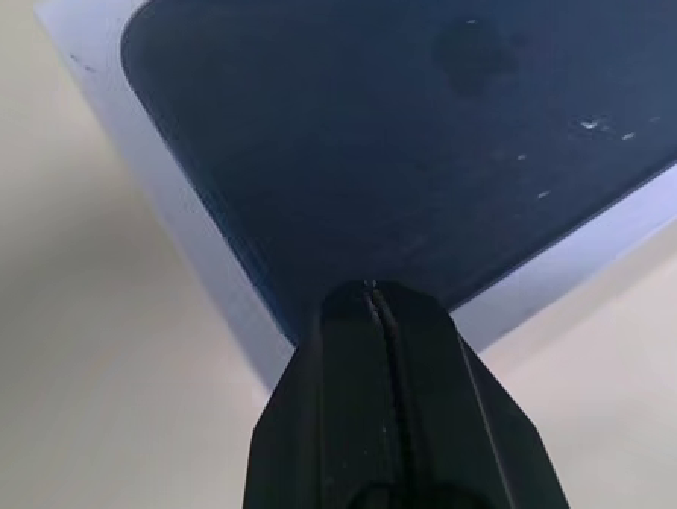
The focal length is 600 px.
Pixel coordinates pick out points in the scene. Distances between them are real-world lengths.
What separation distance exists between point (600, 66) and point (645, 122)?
0.014m

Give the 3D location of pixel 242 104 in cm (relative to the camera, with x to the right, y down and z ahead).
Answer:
(-1.7, -2.6, 10.5)

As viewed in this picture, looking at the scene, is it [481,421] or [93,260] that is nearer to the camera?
[481,421]

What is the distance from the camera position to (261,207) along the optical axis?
10.1 cm

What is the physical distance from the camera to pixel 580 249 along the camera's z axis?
0.109m

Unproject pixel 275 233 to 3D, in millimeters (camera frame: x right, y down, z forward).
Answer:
(-11, -4, 100)

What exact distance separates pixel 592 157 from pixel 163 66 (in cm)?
8.0

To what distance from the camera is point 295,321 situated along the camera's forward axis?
9.9cm

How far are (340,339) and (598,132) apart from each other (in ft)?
0.231

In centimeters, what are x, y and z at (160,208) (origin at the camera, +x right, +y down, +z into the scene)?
(-3.3, -0.8, 10.9)

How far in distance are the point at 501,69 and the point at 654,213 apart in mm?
39

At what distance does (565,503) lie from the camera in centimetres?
6.1

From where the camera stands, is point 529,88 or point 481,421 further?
point 529,88

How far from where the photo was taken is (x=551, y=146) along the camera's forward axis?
111 millimetres

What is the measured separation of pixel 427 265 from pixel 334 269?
0.016 meters

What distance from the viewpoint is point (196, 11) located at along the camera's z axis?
0.108 meters

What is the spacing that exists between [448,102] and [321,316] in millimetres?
52

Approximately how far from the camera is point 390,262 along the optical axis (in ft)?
0.335

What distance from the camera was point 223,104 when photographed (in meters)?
0.104

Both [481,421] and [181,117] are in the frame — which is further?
[181,117]

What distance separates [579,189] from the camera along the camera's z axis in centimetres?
11.0
